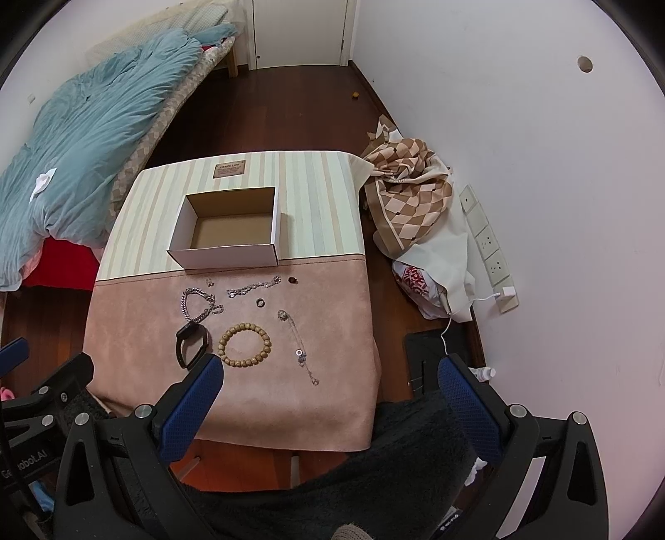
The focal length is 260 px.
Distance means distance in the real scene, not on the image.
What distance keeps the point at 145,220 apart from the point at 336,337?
47.9cm

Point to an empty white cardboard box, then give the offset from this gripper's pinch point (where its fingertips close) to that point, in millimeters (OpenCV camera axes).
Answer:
[225,254], offset (-167, -80, 249)

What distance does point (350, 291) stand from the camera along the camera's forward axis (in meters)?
0.42

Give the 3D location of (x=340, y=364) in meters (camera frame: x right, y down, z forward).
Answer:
(0.015, 0.123, 0.373)

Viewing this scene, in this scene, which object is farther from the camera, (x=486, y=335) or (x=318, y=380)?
(x=486, y=335)

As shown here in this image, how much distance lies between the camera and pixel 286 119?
132.3 centimetres

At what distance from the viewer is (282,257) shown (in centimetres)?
43.7

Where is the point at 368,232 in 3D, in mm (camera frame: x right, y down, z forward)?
(150, -198, 993)

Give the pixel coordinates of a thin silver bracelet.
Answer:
[254, 287]

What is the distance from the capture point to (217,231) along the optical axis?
0.45 meters

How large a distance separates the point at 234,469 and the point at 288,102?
199.2 cm

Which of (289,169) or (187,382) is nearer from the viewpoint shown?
(187,382)

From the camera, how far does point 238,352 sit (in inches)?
14.44

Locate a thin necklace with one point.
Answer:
[300,348]

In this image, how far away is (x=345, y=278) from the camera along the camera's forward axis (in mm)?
430

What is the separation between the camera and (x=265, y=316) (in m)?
0.39

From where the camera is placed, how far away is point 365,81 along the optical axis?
1537mm

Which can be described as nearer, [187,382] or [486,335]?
[187,382]

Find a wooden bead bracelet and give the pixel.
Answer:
(245, 346)

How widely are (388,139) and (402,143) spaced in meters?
0.17

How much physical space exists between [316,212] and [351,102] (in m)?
1.50

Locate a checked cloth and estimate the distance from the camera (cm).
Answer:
[412, 195], 84.5 cm

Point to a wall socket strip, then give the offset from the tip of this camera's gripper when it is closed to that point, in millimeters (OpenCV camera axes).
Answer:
[491,249], offset (505, -140, 563)
